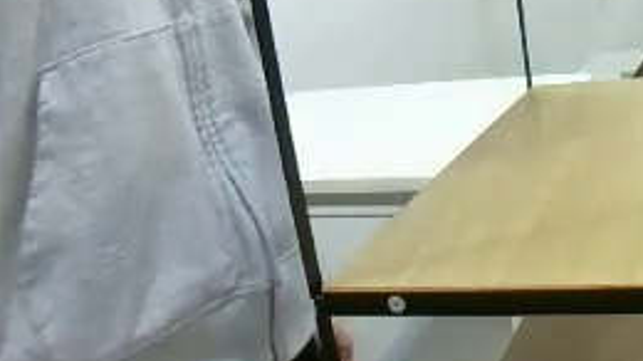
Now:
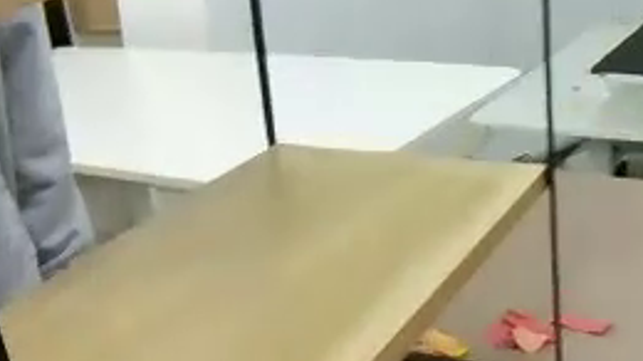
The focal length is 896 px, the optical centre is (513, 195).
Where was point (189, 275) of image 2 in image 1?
[580, 142]
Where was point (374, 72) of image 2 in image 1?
[458, 87]
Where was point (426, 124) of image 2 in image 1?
hidden
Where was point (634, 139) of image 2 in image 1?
out of view
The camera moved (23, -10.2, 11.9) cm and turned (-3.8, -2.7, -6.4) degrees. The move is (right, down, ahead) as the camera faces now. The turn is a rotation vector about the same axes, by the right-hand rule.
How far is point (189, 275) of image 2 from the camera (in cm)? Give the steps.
Same point in image 1: (580, 142)
Lens distortion: too large to triangulate
Estimated depth ≈ 41.9 cm
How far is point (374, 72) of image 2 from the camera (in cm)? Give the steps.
Same point in image 1: (458, 87)
Lens distortion: small
Corrected for the turn = (458, 87) rotated by (3.8, 2.7, 6.4) degrees = (516, 23)
Disparity in x = 516 − 374 = 142 px
Pixels from centre = 516 − 513 = 3 px
Depth = (focal length × move right − pixels from centre × move ahead) ÷ disparity = (896 × 23 − 3 × 11.9) ÷ 142 = (20608 − 35.7) ÷ 142 = 20572.3 ÷ 142 = 144.9 cm
